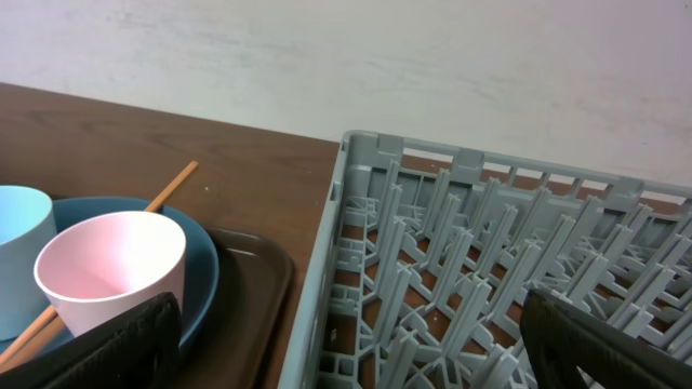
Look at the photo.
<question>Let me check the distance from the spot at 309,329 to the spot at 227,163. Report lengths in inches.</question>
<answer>14.3 in</answer>
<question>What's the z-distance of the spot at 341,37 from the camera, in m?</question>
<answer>0.510 m</answer>
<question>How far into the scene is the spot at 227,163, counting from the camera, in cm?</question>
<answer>48.4 cm</answer>
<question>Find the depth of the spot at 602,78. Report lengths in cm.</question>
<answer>49.5 cm</answer>
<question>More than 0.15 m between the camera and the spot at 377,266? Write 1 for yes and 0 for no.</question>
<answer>1</answer>
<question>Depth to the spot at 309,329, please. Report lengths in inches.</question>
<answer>6.6 in</answer>
